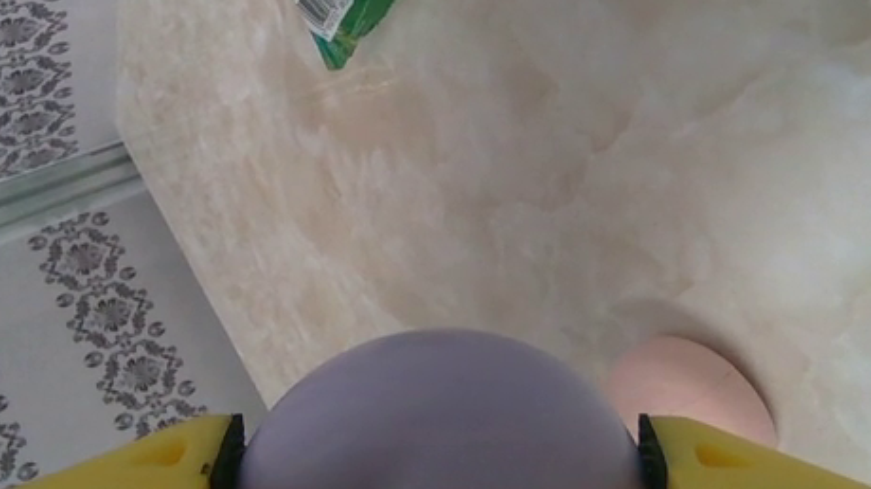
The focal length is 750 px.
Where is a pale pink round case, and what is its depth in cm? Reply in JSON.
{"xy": [693, 387], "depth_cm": 19.0}
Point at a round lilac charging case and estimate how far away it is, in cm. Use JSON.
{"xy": [438, 484], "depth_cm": 7.3}
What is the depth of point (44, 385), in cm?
61.5
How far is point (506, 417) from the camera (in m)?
0.076
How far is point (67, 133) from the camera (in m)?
0.641
